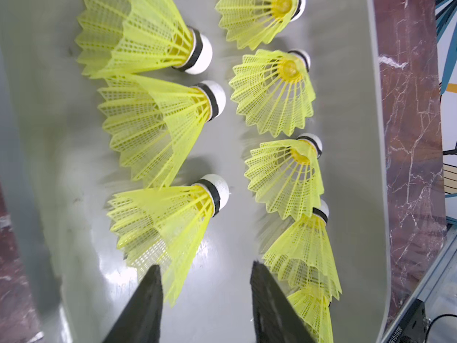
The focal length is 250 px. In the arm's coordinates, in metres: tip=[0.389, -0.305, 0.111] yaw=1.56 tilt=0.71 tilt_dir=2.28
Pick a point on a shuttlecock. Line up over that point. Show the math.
Shuttlecock: pixel (159, 228)
Going straight down, the gripper lands at: (169, 239)
Offset right in the image ≈ -0.005 m
Offset up in the image ≈ 0.006 m
Image right, in the arm's axes = (cos(yaw), sin(yaw)) = (cos(1.56), sin(1.56)) = (0.011, 1.000)
Image up, in the arm's axes = (-sin(yaw), cos(yaw)) = (-1.000, 0.011)
Move = offset right × image right + offset up × image up = -0.005 × (0.011, 1.000) + 0.006 × (-1.000, 0.011) = (-0.006, -0.005) m
Goal = tip + move = (0.389, -0.305) + (-0.006, -0.005) = (0.383, -0.310) m
Length of the move = √((-0.006)² + (-0.005)²) = 0.008 m
Lined up to begin with (within 0.02 m)? 0.008 < 0.02, so yes
